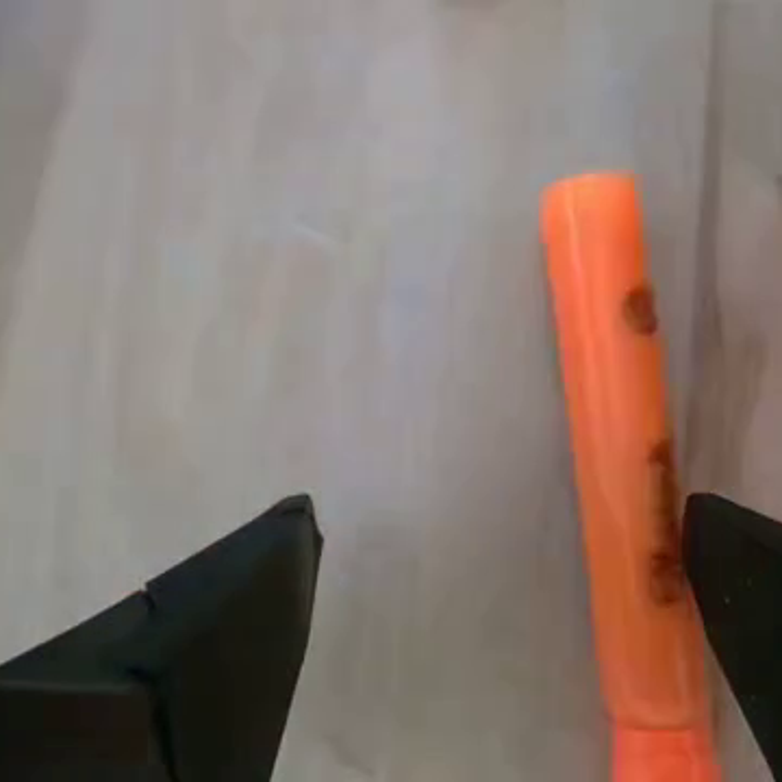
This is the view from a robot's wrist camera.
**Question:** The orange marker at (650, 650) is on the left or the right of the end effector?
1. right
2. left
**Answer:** 1

